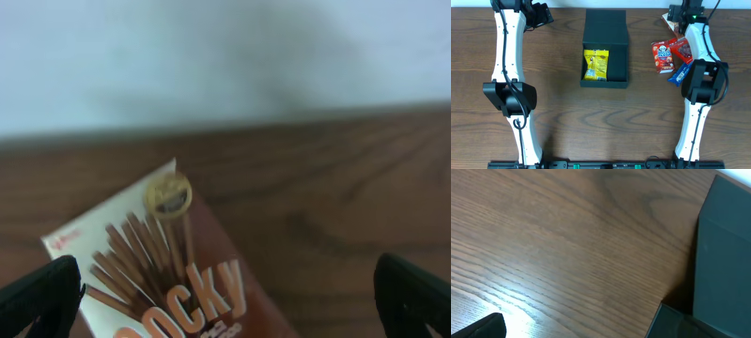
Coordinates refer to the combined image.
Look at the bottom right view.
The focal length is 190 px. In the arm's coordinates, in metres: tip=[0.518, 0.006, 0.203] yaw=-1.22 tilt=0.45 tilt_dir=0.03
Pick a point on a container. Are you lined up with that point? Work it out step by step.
Container: pixel (732, 262)
Spot straight below the gripper: (569, 274)
Error right in the image ≈ 0.267 m
Error up in the image ≈ 0.019 m
Image right, in the arm's axes = (cos(yaw), sin(yaw)) = (cos(-1.22), sin(-1.22)) = (0.344, -0.939)
Image up, in the arm's axes = (-sin(yaw), cos(yaw)) = (0.939, 0.344)
Move = error right · image right + error up · image up = 0.267 · (0.344, -0.939) + 0.019 · (0.939, 0.344) = (0.110, -0.244) m
Goal = tip + move = (0.518, 0.006) + (0.110, -0.244) = (0.628, -0.238) m
Length of the move = √(0.110² + (-0.244)²) = 0.268 m
Lined up (within 0.02 m)? 0.268 ≥ 0.02, so no
